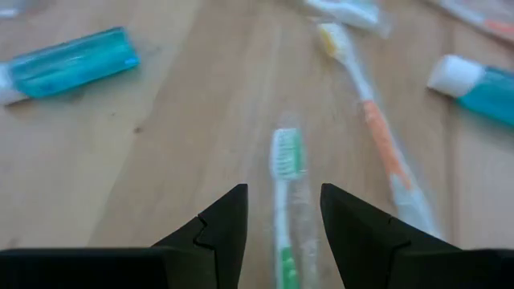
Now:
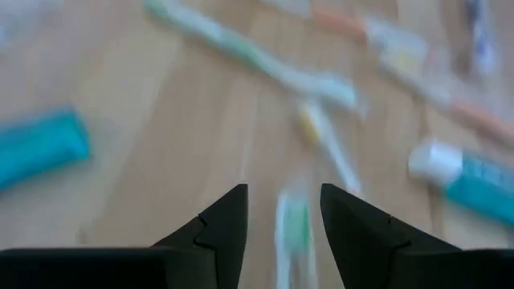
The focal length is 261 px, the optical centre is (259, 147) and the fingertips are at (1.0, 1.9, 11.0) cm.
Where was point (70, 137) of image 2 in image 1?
[121, 49]
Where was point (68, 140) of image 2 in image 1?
[120, 51]
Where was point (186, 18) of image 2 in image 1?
out of view
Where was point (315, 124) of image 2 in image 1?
[334, 43]
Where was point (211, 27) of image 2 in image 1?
out of view
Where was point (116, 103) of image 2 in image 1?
[156, 26]
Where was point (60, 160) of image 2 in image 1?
[115, 70]
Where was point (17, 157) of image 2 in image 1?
[79, 66]
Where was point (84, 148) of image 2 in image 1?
[134, 61]
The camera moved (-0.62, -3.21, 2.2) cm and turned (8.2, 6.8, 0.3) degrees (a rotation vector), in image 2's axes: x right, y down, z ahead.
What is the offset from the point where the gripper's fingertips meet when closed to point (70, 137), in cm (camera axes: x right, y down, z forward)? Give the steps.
Same point in image 1: (121, 49)
Lens distortion: small
Corrected for the turn = (121, 49) rotated by (-8.2, -6.8, -0.3) degrees = (85, 85)
Parallax in y = 85 - 137 = -52 px
Pixels from centre = 85 - 147 = -62 px
Depth = (focal length * move down - pixels from centre * move ahead) / parallax = (261 * (-3.21) - (-62) * 2.2) / (-52) = (-837.81 - (-136.4)) / (-52) = -701.41 / (-52) = 13.5 cm
Right of the camera = (x - centre x) * depth / focal length = (70 - 259) * 13.5 / 261 = -9.8 cm
Down from the camera = (y - centre y) * depth / focal length = (137 - 147) * 13.5 / 261 = -0.5 cm
Offset = (right, down, depth) - fingertips = (-9.8, -0.5, 13.5) - (1.0, 1.9, 11.0) = (-10.8, -2.4, 2.5) cm
Between the fingers? no
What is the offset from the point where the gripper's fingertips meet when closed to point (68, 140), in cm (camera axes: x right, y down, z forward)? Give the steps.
Same point in image 1: (120, 51)
Lens distortion: small
Corrected for the turn = (120, 51) rotated by (-8.2, -6.8, -0.3) degrees = (84, 87)
Parallax in y = 87 - 140 = -53 px
Pixels from centre = 87 - 147 = -60 px
Depth = (focal length * move down - pixels from centre * move ahead) / parallax = (261 * (-3.21) - (-60) * 2.2) / (-53) = (-837.81 - (-132)) / (-53) = -705.81 / (-53) = 13.3 cm
Right of the camera = (x - centre x) * depth / focal length = (68 - 259) * 13.3 / 261 = -9.7 cm
Down from the camera = (y - centre y) * depth / focal length = (140 - 147) * 13.3 / 261 = -0.4 cm
Offset = (right, down, depth) - fingertips = (-9.7, -0.4, 13.3) - (1.0, 1.9, 11.0) = (-10.7, -2.3, 2.3) cm
Between the fingers? no
